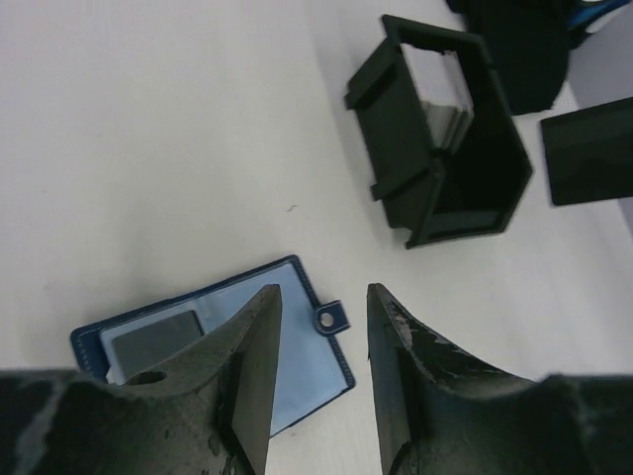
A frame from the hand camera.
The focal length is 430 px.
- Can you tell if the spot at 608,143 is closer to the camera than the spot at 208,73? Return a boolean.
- True
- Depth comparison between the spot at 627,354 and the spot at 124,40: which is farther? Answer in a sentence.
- That would be the spot at 627,354.
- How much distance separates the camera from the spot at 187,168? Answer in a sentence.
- It's roughly 30.0 cm from the lens.
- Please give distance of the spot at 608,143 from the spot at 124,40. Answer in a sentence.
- My estimate is 32.4 cm.
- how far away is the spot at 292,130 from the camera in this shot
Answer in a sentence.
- It's 35.2 cm away.
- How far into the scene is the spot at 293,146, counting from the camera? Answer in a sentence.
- That's 34.7 cm.
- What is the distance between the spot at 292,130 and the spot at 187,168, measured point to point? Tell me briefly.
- Around 9.6 cm, point to point.
